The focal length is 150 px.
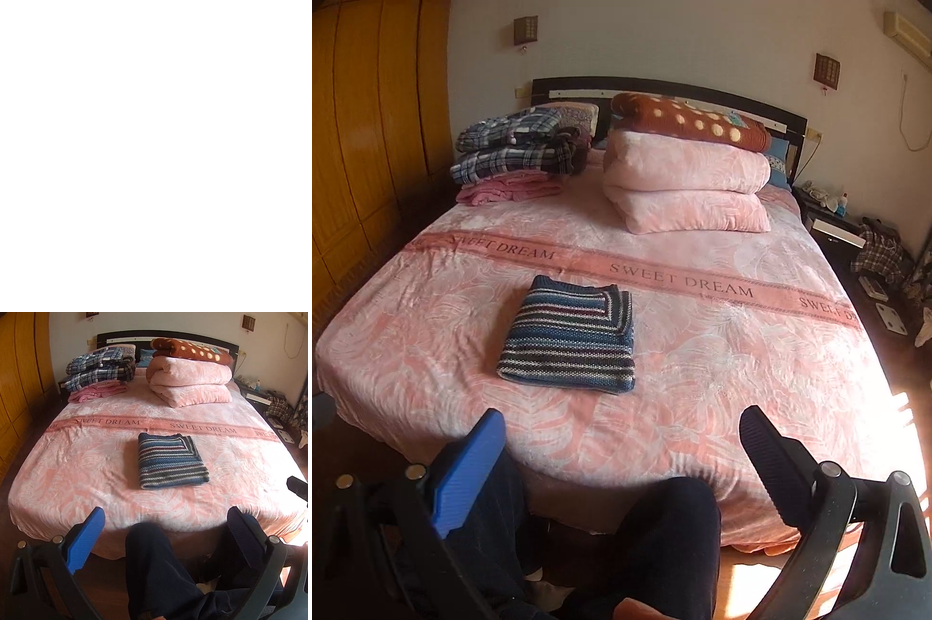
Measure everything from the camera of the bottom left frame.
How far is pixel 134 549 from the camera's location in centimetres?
35.4

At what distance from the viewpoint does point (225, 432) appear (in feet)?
2.66

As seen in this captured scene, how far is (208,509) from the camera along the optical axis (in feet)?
1.60

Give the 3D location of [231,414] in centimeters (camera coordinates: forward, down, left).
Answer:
(97.6, -39.1, -57.1)

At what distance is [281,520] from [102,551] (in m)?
0.81

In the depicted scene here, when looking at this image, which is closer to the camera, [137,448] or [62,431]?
[137,448]

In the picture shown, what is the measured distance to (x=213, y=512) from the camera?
0.48m

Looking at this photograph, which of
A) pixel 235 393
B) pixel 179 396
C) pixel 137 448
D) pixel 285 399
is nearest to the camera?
pixel 137 448

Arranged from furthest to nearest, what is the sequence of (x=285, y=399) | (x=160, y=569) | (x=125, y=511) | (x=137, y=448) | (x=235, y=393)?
(x=285, y=399) → (x=235, y=393) → (x=137, y=448) → (x=125, y=511) → (x=160, y=569)

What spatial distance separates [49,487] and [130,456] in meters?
0.40

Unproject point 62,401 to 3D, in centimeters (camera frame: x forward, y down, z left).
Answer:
(172.2, -91.2, 133.4)

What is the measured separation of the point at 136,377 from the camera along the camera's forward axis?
1404 millimetres

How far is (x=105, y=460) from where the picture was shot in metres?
0.63

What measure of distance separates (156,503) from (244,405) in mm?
1282

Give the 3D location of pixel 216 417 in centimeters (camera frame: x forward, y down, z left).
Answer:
(92.0, -32.9, -42.1)

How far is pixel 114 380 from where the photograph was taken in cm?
101.2

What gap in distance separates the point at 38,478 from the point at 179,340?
114.0 centimetres

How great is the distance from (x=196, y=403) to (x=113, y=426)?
63.9cm

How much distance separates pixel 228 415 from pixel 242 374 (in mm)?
1495

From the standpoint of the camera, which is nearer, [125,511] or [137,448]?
[125,511]

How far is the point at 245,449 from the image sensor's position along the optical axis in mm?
716

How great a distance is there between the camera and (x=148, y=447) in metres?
0.60
